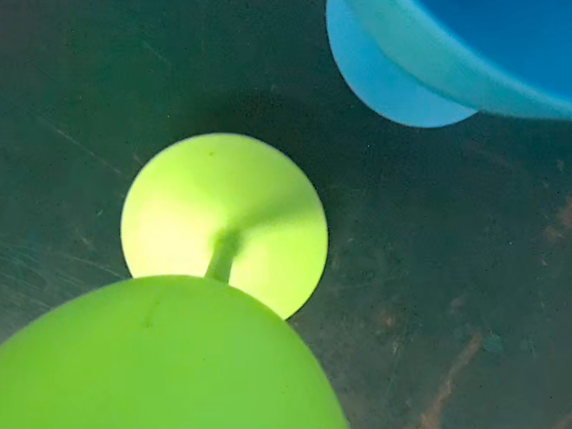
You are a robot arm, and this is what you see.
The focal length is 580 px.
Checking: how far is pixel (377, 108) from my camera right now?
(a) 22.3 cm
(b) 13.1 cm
a
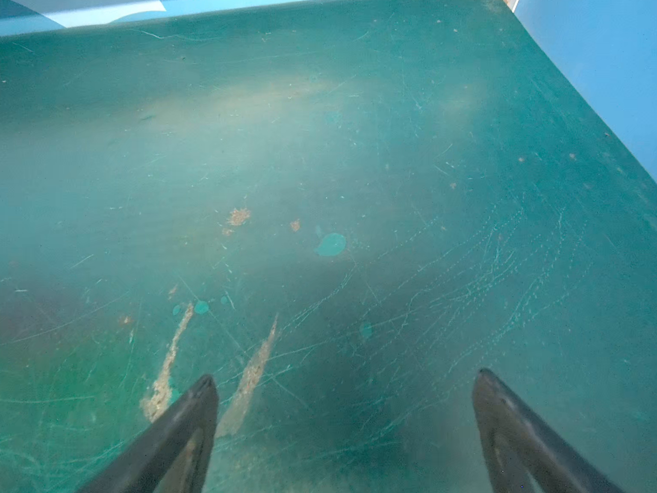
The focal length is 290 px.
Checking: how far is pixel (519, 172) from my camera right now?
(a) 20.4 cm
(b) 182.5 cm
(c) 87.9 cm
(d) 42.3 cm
a
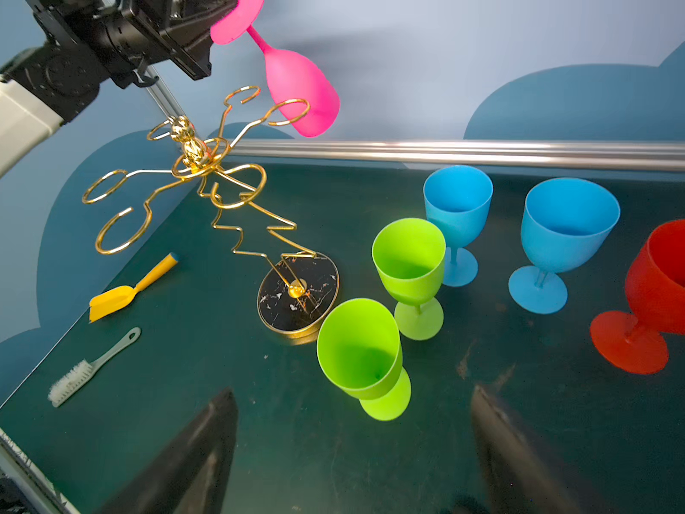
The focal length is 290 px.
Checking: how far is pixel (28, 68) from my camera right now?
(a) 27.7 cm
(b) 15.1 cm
a
